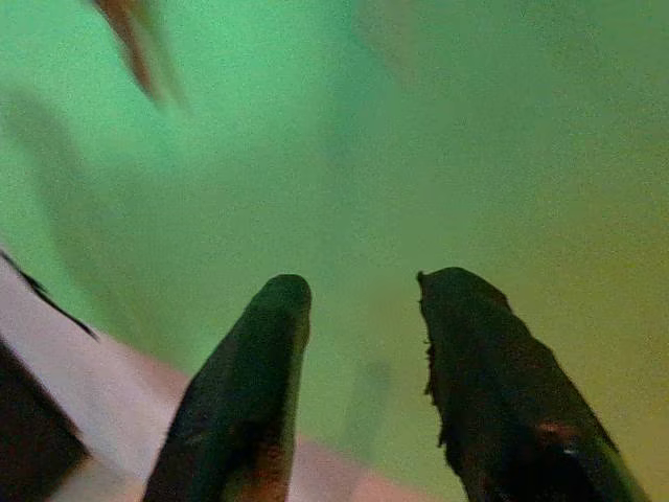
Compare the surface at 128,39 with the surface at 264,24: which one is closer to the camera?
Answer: In the comparison between the surface at 128,39 and the surface at 264,24, the closer to the camera is the surface at 264,24.
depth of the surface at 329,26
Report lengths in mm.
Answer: The range from the camera to the surface at 329,26 is 107 millimetres.
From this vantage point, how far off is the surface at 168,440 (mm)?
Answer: The surface at 168,440 is at a depth of 62 millimetres.
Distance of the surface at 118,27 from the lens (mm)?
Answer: The camera is separated from the surface at 118,27 by 136 millimetres.
